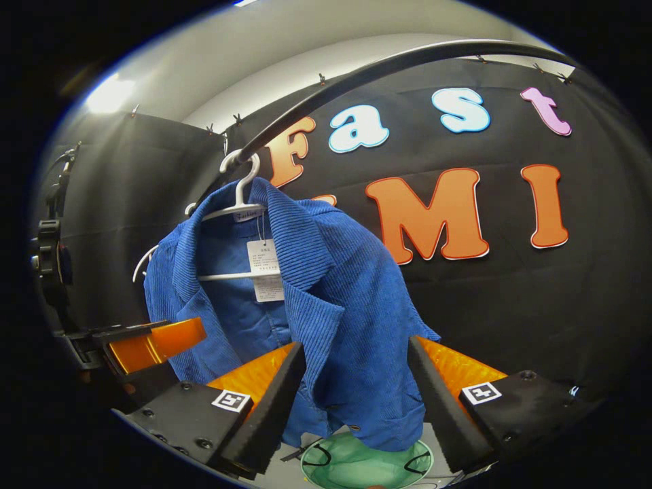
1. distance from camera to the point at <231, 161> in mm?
around 270 millimetres
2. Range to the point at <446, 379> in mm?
around 72 millimetres
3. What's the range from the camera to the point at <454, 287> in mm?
around 594 millimetres
